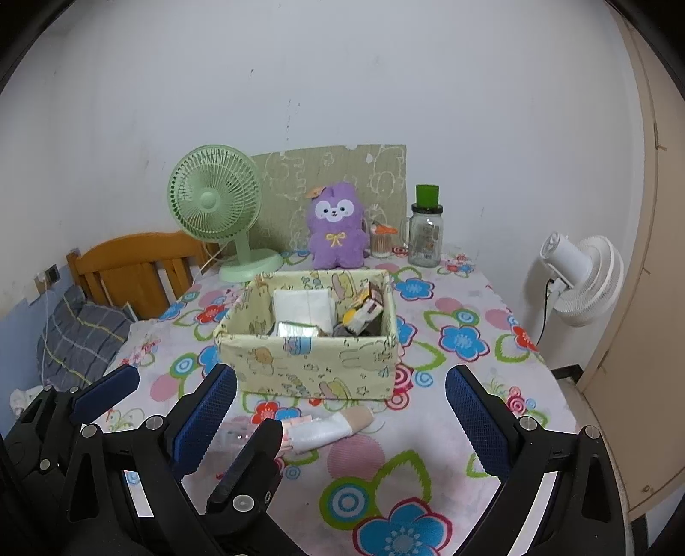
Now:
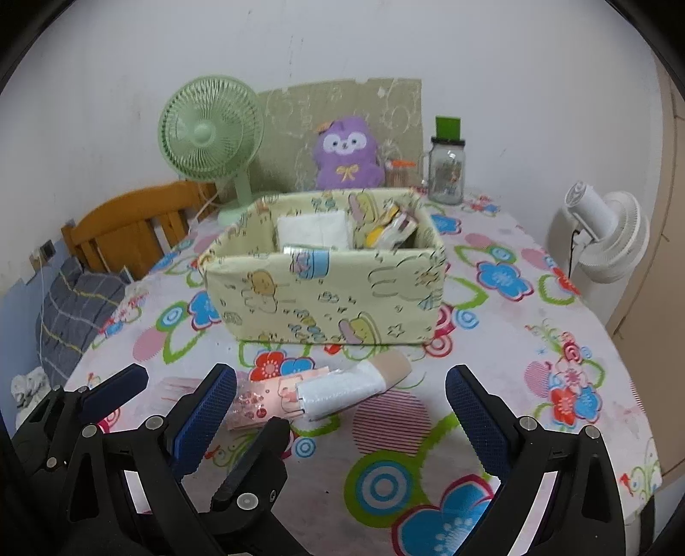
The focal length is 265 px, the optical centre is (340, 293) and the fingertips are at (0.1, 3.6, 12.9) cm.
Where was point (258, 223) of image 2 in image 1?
[258, 295]
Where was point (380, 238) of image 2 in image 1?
[353, 318]
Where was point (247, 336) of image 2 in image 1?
[249, 389]
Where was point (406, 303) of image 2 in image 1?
[369, 372]
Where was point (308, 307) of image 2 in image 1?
[296, 373]
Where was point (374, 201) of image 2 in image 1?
[352, 280]
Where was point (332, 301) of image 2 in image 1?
[314, 370]
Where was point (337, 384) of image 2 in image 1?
[317, 429]
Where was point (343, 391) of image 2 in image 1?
[320, 434]
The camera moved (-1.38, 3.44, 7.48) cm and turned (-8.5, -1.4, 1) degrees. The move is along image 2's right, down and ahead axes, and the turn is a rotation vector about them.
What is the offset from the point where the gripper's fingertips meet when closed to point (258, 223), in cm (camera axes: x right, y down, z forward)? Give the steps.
Same point in image 1: (258, 295)
Lens distortion: too large to triangulate
Depth ≈ 29.9 cm
Right of the camera ≈ -9.8 cm
Down from the camera ≈ -8.4 cm
Offset = (right, down, depth) - fingertips = (-9.8, -8.4, 29.9) - (0.1, 3.6, 12.9) = (-9.9, -12.0, 17.0) cm
Would closing now pinch that exact spot? no
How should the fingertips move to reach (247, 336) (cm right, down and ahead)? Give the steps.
Same point in image 1: (249, 389)
Lens distortion: too large to triangulate
Depth ≈ 24.5 cm
Right of the camera ≈ -9.1 cm
Down from the camera ≈ 4.2 cm
Offset = (right, down, depth) - fingertips = (-9.1, 4.2, 24.5) - (0.1, 3.6, 12.9) = (-9.2, 0.6, 11.6) cm
Would closing now pinch that exact spot? no
